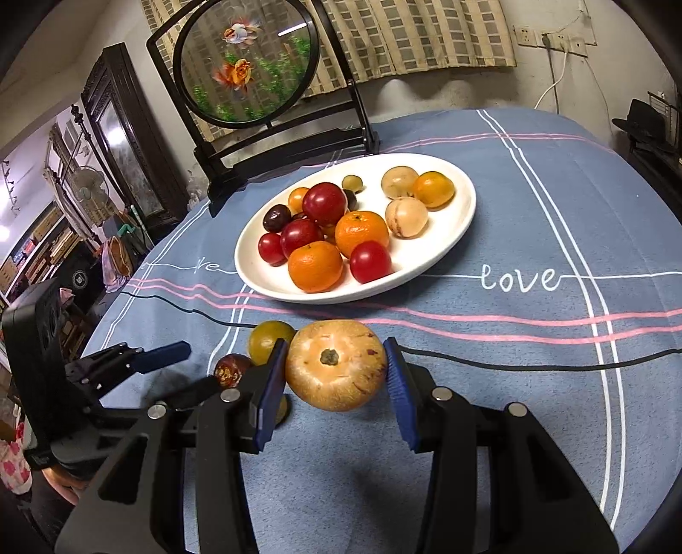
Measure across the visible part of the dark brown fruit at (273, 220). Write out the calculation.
True size ≈ 3.3 cm
Edge pixels: (265, 229), (287, 207)
Size in the image = √((287 - 265)² + (229 - 207)²) = 31 px
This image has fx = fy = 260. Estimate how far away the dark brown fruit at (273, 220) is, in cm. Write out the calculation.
Distance from the camera = focal length · true size / size in the image = 260 · 3.3 / 31 = 27.7 cm
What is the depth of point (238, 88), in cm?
36.3
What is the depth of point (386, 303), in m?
0.20
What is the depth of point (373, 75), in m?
0.76
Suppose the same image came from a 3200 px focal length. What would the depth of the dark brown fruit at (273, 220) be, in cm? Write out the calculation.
Distance from the camera = focal length · true size / size in the image = 3200 · 3.3 / 31 = 340.6 cm
